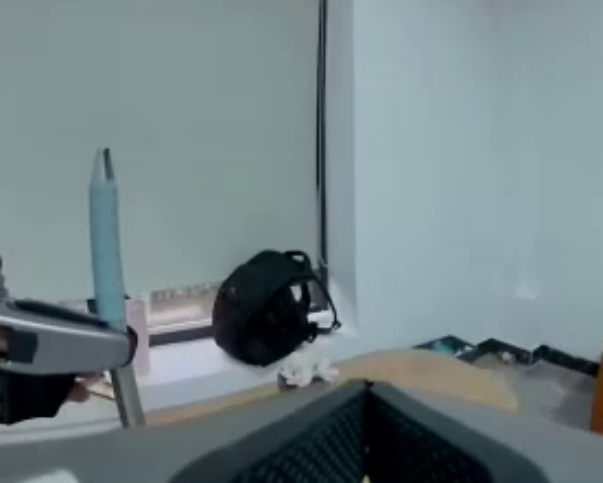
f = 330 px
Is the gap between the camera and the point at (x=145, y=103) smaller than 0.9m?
no
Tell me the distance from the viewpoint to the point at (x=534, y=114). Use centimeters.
140.5cm
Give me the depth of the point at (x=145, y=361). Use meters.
1.071m
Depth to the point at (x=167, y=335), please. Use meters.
1.291m
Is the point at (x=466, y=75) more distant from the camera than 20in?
yes
